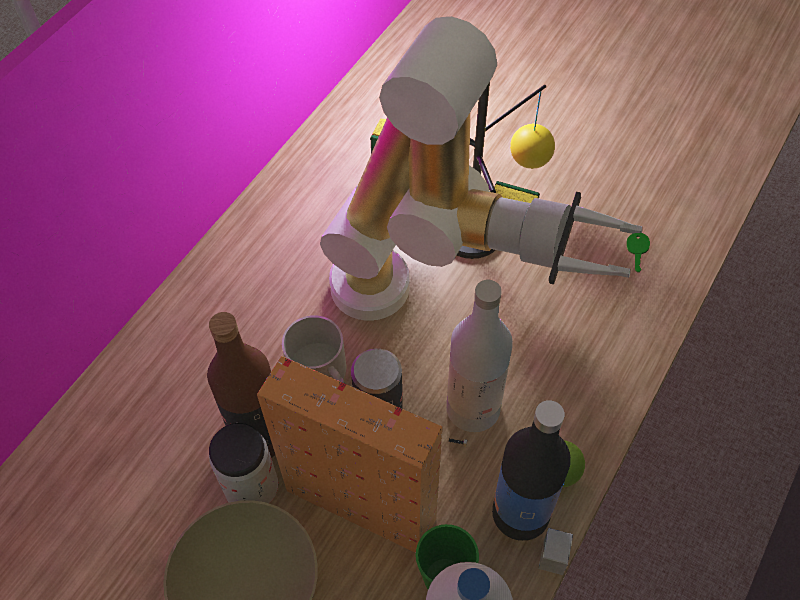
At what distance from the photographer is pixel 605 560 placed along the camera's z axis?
73.02 inches

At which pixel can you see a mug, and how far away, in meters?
(316, 345), 1.358 meters

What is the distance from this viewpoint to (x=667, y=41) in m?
1.694

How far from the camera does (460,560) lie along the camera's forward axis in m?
1.171

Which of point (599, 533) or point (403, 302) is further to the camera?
point (599, 533)

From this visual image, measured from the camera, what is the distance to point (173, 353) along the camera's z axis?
1358 mm

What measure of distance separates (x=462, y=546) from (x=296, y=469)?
0.735 feet

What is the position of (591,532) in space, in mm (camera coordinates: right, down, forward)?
(387, 470, 1885)

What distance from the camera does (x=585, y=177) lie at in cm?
152.6

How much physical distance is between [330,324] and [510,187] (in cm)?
31.2

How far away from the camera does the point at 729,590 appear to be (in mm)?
1821

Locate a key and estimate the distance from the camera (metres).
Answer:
[638,247], 1.055 metres

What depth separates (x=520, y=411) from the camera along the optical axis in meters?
1.303

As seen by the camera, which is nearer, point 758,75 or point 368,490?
point 368,490

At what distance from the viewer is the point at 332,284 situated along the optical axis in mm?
1378

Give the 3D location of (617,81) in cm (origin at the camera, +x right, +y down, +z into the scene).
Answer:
(38.2, -38.4, 164.2)

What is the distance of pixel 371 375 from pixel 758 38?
1.023 m

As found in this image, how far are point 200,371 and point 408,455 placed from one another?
0.486 meters

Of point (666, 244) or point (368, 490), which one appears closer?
point (368, 490)
